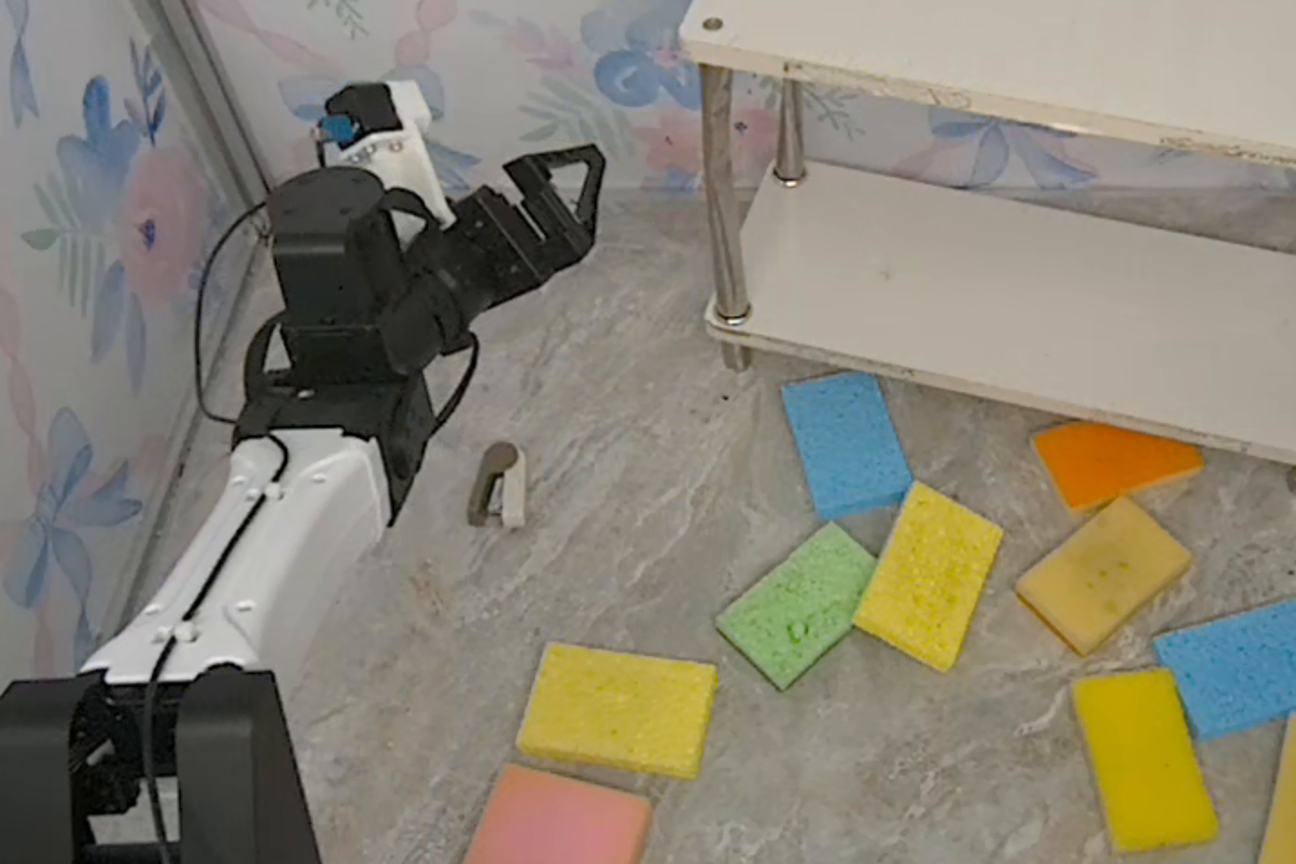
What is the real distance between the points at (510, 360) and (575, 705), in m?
0.321
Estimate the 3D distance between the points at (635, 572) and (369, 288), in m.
0.388
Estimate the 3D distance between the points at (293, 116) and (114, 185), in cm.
18.7
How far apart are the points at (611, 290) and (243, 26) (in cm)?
37.2
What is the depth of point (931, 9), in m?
0.856
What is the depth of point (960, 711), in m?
0.929
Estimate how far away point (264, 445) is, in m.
0.614
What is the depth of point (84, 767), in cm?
44.8
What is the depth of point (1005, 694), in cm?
93.3
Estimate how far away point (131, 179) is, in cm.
107.1
